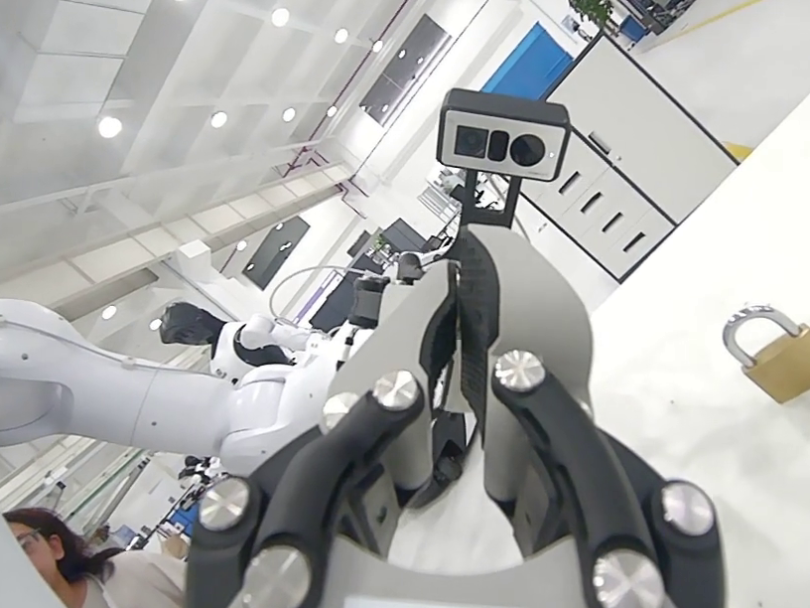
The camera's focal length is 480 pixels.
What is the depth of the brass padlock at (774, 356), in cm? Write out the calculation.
True span ≈ 4.0 cm
Edges: (754, 381), (801, 324)
Apparent span = sqrt((801 - 754)^2 + (381 - 324)^2) = 74 px
Depth = focal length * true span / apparent span = 480 * 4.0 / 74 = 25.9 cm
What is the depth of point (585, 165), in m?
1.862
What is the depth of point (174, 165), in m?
5.424
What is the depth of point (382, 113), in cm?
694.6
